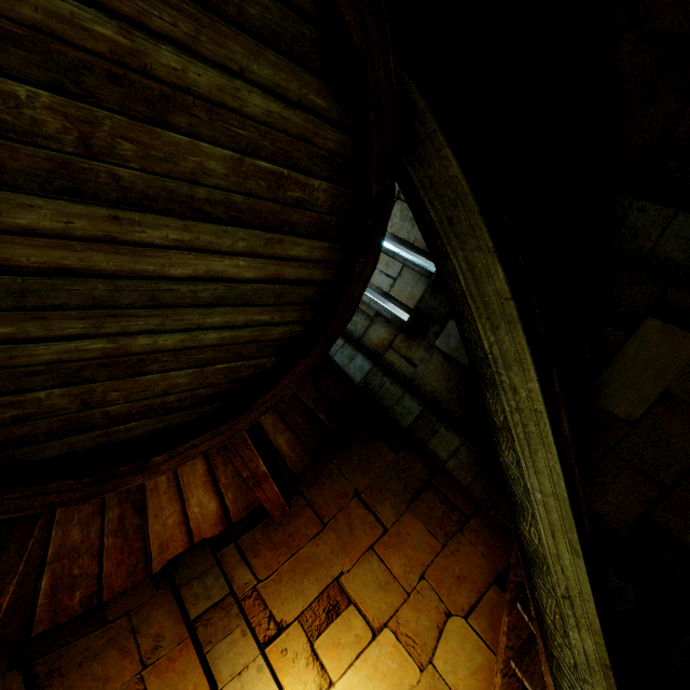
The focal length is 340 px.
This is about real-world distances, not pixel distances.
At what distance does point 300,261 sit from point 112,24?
1.58m

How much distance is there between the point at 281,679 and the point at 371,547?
1646 millimetres

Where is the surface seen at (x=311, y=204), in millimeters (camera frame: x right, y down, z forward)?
(-244, -1012, 2482)

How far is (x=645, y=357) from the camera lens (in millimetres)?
3818

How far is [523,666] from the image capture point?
9.92 ft

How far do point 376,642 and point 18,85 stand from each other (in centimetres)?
544

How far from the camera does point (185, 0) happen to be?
4.90ft

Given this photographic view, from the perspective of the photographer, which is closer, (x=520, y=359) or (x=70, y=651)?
(x=520, y=359)

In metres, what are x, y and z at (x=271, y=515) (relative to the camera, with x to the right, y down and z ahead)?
(-0.99, 2.29, 4.62)

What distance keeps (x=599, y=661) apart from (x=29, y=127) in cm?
378

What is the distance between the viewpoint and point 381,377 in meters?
5.62

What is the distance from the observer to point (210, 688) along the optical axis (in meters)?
3.59

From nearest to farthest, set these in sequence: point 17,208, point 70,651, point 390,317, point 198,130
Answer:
point 17,208, point 198,130, point 70,651, point 390,317

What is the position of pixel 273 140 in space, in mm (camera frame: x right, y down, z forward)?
(-429, -1221, 2062)

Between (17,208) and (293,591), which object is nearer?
(17,208)

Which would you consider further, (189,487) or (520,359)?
(189,487)

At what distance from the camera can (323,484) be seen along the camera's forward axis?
5230mm

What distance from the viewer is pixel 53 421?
2.13 meters

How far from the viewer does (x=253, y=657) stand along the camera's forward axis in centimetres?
374

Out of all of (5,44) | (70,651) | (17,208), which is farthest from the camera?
(70,651)

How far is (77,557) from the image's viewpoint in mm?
3277

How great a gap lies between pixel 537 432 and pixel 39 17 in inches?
124

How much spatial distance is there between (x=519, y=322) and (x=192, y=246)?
7.22 ft
